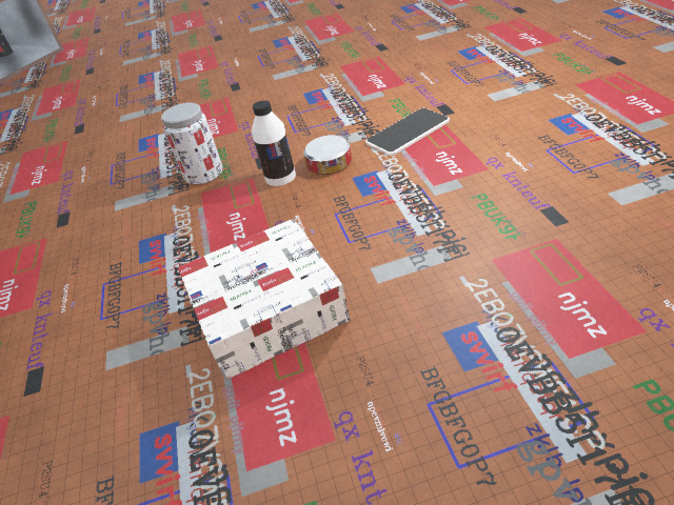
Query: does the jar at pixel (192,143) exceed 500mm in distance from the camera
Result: yes
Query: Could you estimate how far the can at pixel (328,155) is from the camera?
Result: around 959mm
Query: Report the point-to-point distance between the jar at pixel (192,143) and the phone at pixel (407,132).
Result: around 395mm
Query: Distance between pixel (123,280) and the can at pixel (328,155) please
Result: around 399mm
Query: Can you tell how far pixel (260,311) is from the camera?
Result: around 653mm
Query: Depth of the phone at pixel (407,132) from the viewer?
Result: around 1027mm
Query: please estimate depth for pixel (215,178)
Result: around 1018mm
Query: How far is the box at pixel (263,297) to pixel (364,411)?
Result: around 184mm
